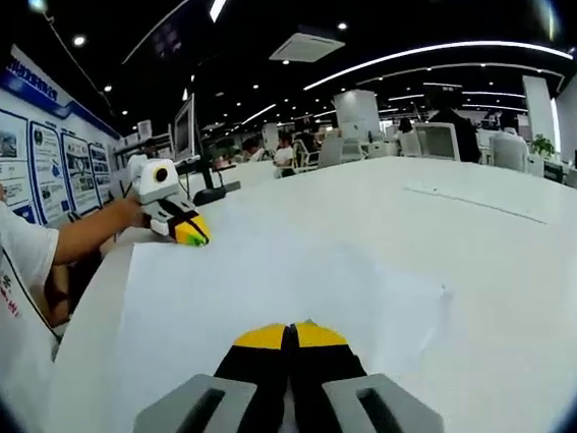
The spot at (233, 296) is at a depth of 0.161 m.
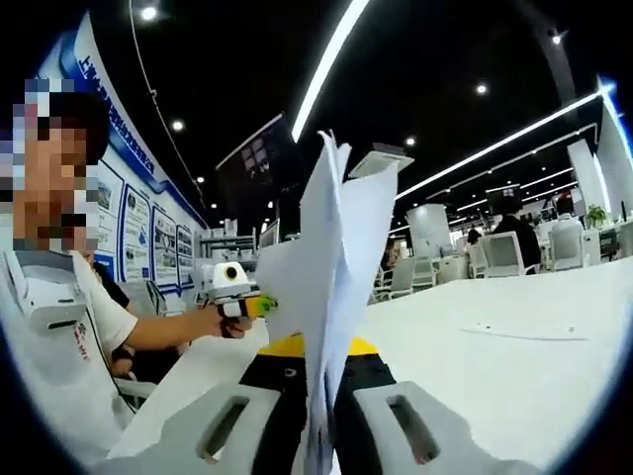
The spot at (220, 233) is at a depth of 4.880 m.
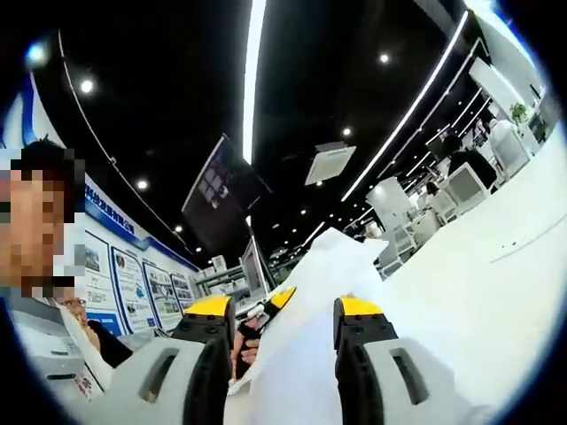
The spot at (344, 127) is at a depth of 3.117 m.
